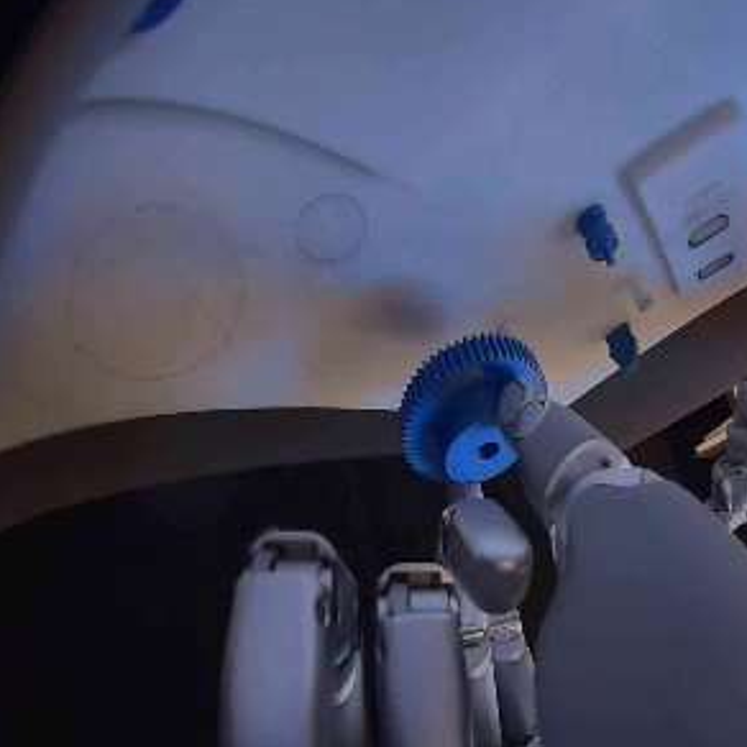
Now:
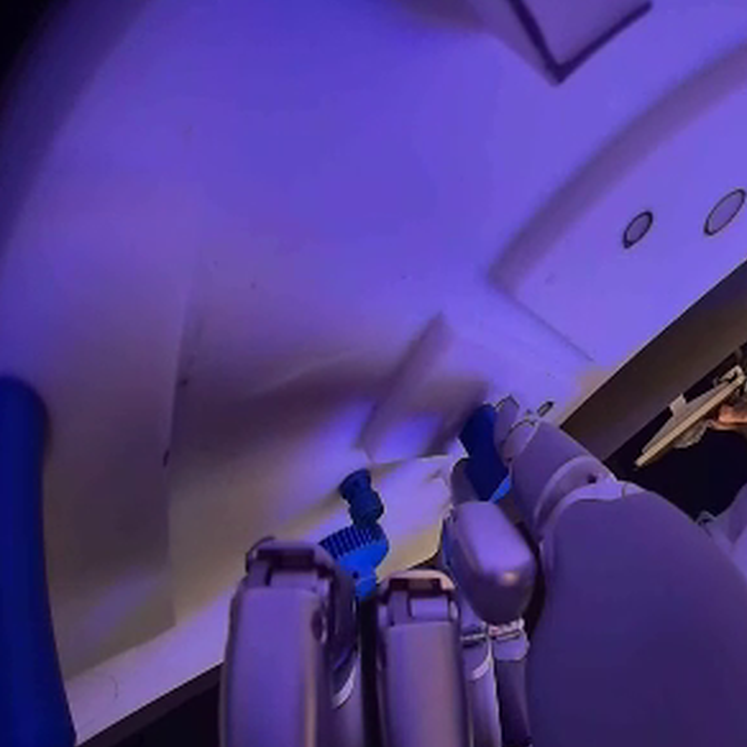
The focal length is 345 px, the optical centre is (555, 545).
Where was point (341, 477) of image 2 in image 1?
[595, 195]
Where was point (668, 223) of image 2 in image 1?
out of view
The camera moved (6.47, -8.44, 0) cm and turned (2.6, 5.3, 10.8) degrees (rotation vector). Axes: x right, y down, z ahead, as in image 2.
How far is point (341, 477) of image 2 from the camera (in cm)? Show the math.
Same point in image 1: (595, 195)
Lens distortion: too large to triangulate
Estimated depth ~ 11.3 cm
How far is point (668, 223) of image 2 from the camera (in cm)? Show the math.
Same point in image 1: out of view, so can't triangulate
Estimated depth ~ 9.4 cm
